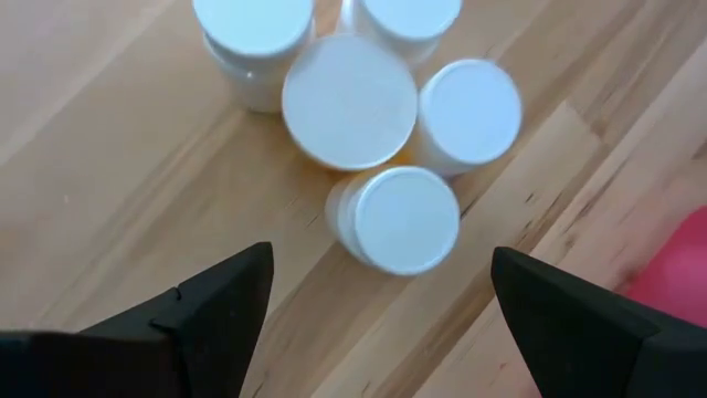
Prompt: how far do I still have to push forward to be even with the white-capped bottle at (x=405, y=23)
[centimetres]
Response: 3.0 centimetres

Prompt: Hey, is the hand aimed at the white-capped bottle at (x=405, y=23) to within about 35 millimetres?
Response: no

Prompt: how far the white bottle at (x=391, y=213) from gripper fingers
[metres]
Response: 0.016 metres

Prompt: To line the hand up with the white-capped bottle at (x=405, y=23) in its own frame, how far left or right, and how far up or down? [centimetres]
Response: right by 0.6 centimetres / up by 7.0 centimetres

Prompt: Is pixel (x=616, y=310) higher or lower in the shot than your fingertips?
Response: lower

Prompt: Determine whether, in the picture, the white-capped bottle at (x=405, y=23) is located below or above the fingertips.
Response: above

